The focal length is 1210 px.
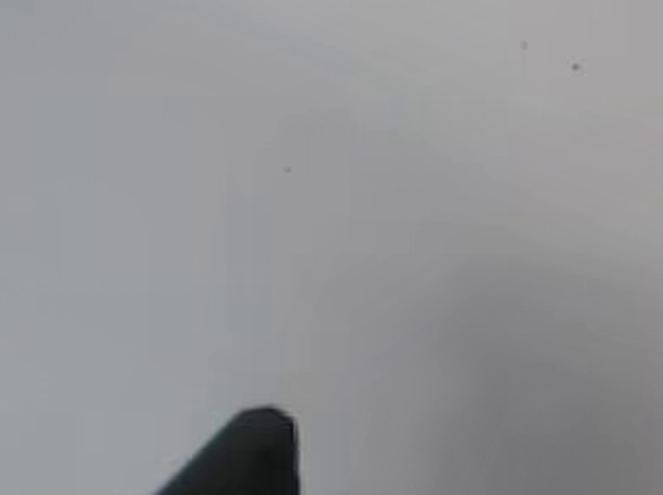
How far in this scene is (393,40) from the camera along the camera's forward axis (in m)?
0.317

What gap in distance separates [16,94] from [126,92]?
0.027 meters

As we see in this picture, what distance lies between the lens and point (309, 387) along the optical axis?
33.7cm

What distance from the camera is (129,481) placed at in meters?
0.343

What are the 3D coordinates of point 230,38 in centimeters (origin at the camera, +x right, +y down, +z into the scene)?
(-2.6, -5.4, 31.9)

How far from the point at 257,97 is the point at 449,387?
9.5 centimetres

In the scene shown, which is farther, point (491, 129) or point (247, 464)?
point (491, 129)

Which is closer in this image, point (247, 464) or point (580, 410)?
point (247, 464)

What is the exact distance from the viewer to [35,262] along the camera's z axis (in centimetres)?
33.3

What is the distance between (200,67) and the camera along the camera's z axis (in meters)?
0.321

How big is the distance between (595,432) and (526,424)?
20 millimetres

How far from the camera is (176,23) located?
31.9 centimetres

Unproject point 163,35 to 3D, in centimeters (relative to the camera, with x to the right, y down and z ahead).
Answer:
(-4.3, -5.5, 32.0)

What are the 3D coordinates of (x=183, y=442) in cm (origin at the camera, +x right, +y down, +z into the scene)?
(-3.9, 5.2, 34.1)

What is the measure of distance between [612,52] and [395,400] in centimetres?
11.2

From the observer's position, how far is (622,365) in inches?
13.08

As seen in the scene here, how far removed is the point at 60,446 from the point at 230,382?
47mm

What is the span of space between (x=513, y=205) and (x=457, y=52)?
0.145 ft

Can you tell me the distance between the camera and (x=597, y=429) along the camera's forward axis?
1.102ft

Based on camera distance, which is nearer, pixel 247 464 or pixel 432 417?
pixel 247 464

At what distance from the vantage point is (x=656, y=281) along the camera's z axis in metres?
0.327
